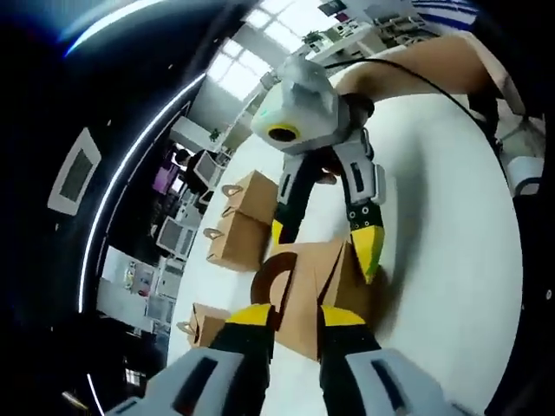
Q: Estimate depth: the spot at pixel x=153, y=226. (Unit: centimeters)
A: 210.3cm
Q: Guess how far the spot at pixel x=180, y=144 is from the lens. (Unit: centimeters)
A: 475.2cm
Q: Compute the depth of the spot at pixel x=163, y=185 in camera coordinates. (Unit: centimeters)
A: 252.2cm
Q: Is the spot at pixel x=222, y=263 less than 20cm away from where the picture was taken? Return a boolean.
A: false
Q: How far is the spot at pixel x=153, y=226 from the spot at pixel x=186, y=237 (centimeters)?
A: 57.1cm
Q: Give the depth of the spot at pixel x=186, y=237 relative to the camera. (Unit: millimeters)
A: 2304mm
